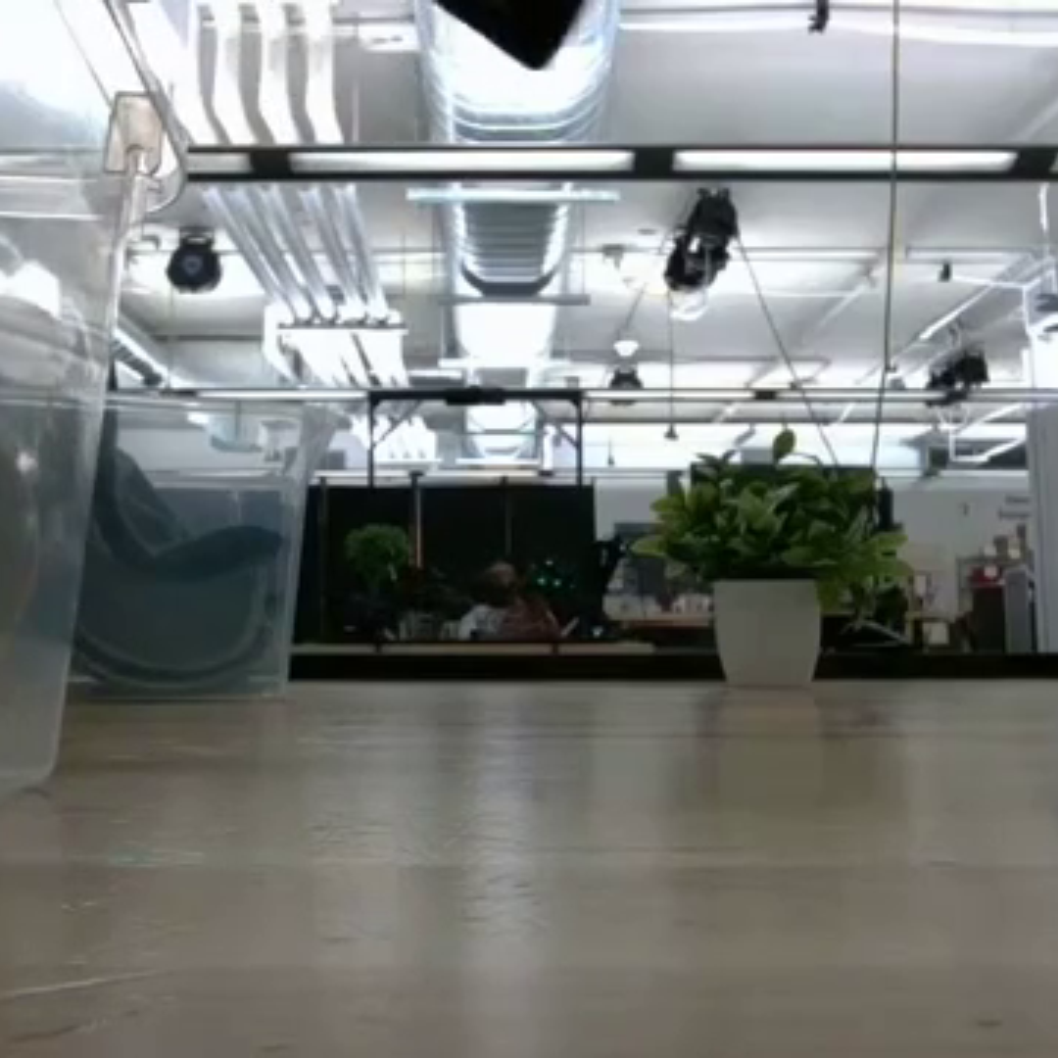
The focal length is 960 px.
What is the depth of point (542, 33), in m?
0.33
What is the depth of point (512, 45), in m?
0.34
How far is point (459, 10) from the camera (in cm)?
33.6
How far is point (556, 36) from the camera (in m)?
0.34
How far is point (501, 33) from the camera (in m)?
0.34
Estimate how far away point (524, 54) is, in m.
0.34
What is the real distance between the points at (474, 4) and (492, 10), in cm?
0.7
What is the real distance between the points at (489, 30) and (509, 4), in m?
0.01
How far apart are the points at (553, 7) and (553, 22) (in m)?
0.005
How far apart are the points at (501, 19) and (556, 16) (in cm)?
2.7
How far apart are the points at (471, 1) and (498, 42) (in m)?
0.02
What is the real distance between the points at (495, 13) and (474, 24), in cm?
0.8
